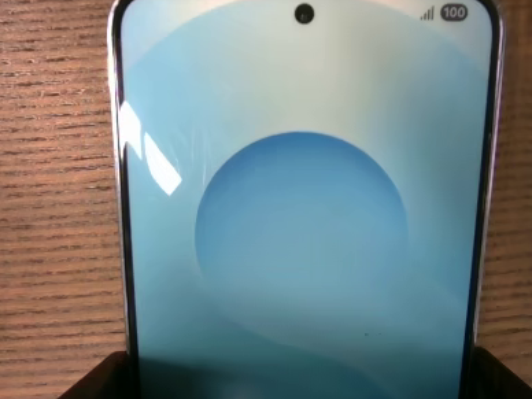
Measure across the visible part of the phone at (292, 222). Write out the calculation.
True size ~ 6.6 cm
Endpoints: (121, 222), (484, 222)
Size in the image = 484 - 121 = 363 px
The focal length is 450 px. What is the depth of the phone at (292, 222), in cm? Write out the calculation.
Depth = focal length * true size / size in the image = 450 * 6.6 / 363 = 8.2 cm
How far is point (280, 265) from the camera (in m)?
0.08
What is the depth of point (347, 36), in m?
0.07
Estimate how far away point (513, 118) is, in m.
0.09
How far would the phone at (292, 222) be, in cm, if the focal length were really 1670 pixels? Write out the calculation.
Depth = focal length * true size / size in the image = 1670 * 6.6 / 363 = 30.4 cm
